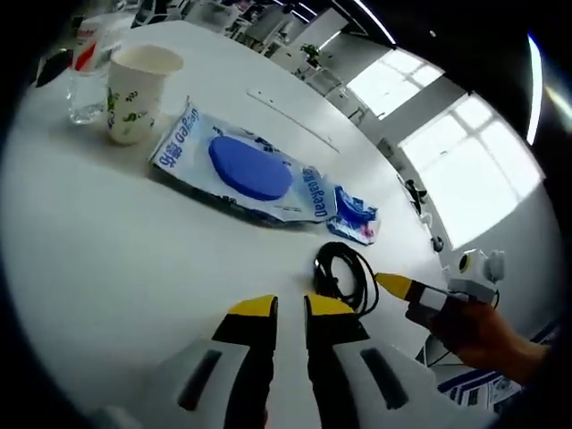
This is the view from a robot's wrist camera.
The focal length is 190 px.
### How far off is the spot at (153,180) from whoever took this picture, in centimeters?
13 centimeters.

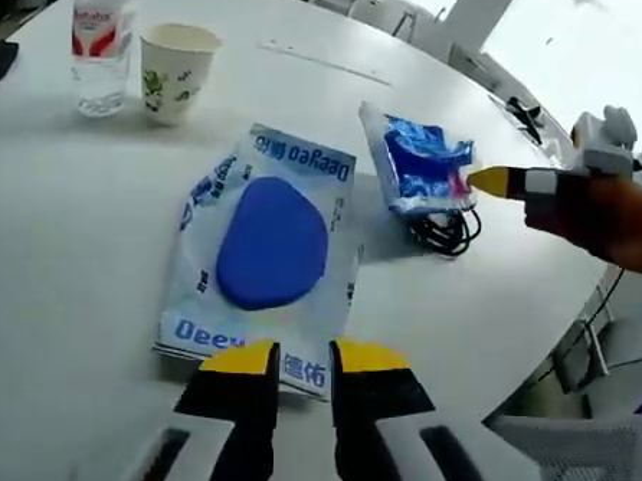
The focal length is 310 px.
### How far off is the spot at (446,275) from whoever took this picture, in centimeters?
29 centimeters.

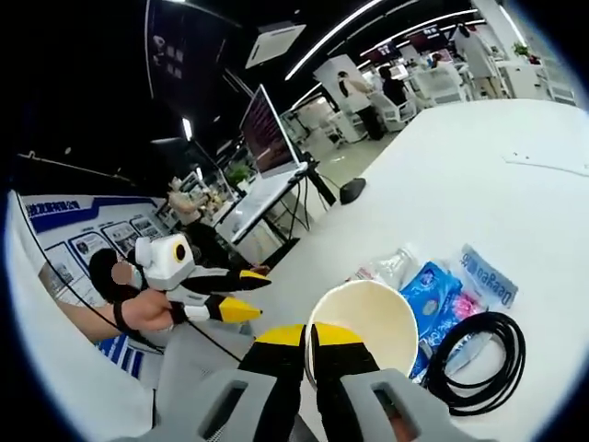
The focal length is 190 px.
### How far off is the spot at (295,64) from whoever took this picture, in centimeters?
361 centimeters.

